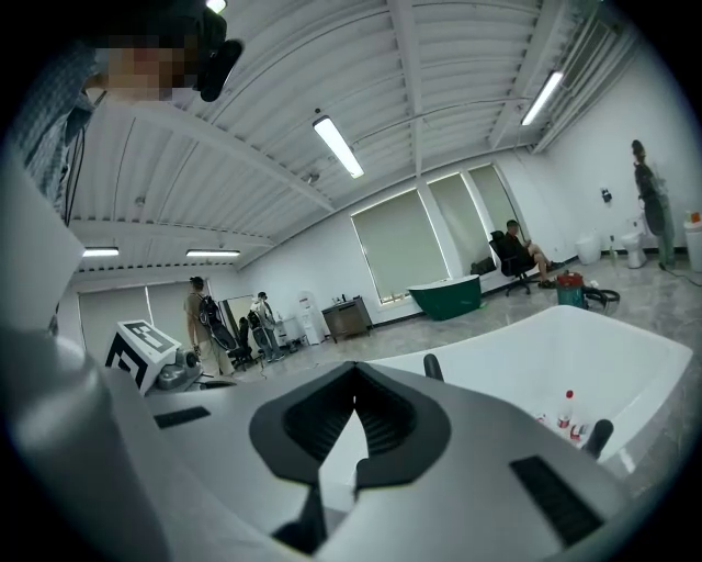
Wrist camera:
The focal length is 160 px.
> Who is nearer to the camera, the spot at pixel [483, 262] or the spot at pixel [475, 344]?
The spot at pixel [475, 344].
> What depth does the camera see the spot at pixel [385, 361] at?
0.84 meters.
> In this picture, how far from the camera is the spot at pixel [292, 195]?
2.64 meters.
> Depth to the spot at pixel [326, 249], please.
3.66 meters.
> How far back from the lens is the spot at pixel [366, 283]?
3.46 meters.
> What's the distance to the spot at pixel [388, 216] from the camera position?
3.29 meters.
